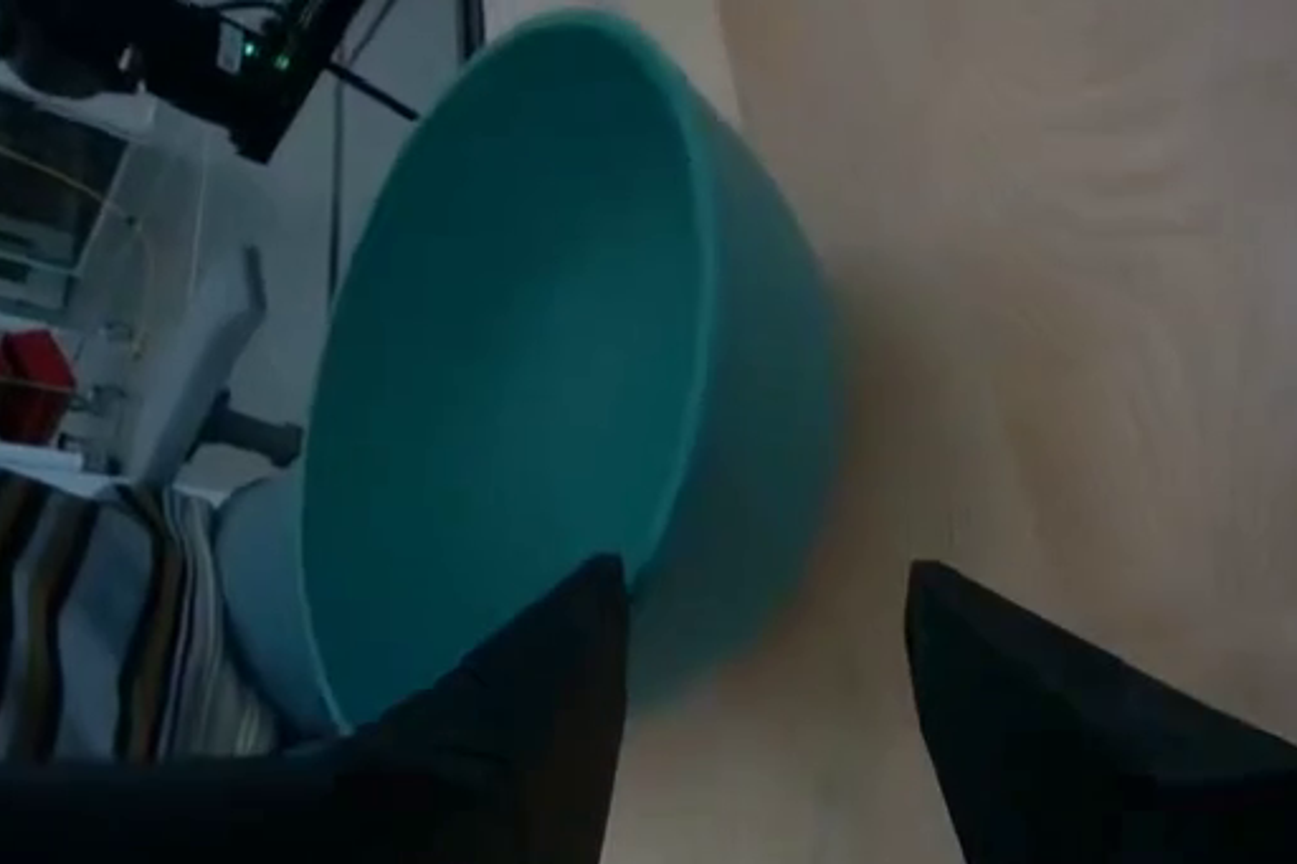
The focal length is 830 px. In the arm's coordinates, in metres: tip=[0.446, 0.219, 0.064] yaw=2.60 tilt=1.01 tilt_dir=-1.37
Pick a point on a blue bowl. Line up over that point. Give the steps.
Blue bowl: at (571, 414)
Where the gripper would land: (1004, 632)
Gap right in the image: about -0.096 m
Gap up in the image: about 0.061 m
Image right, in the arm's axes = (cos(yaw), sin(yaw)) = (cos(2.60), sin(2.60)) = (-0.857, 0.516)
Image up, in the arm's axes = (-sin(yaw), cos(yaw)) = (-0.516, -0.857)
Move = gap right * image right + gap up * image up = -0.096 * (-0.857, 0.516) + 0.061 * (-0.516, -0.857) = (0.051, -0.102) m
New position = tip + move = (0.446, 0.219) + (0.051, -0.102) = (0.497, 0.117) m
Distance to move = sqrt(0.051^2 + (-0.102)^2) = 0.114 m
Already lined up (within 0.02 m)? 0.114 >= 0.02, so no
